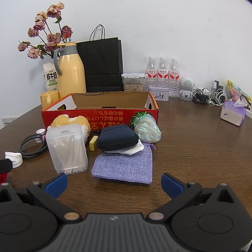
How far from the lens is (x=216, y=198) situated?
63 mm

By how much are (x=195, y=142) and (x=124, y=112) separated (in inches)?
7.85

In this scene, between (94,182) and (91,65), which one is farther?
(91,65)

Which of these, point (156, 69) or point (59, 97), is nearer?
point (59, 97)

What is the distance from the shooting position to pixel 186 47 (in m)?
0.697

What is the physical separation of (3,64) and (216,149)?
151.6 cm

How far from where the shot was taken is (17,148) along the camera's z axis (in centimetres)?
31.6

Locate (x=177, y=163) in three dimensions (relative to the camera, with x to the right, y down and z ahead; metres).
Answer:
(0.107, 0.074, 0.274)

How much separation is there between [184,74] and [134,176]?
2.451 feet

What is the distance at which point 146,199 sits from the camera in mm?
197

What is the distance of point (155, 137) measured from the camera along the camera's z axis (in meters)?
0.317

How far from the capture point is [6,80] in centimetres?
89.3

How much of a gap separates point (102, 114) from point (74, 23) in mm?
752

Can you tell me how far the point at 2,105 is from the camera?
1001 mm

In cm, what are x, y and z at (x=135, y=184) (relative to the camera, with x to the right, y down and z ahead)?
(1.7, 9.7, 22.4)

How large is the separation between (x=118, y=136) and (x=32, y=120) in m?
0.453

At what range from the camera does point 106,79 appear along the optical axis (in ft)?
2.376

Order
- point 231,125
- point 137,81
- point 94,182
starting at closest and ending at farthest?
point 94,182 < point 231,125 < point 137,81

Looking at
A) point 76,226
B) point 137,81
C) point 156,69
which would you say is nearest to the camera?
point 76,226

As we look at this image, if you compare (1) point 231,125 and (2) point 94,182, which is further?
(1) point 231,125

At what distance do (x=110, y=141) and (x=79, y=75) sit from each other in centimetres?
50.5

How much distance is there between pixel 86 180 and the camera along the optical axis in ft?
0.761

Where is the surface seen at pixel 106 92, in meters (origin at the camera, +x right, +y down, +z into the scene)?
(-0.076, -0.134, 0.566)
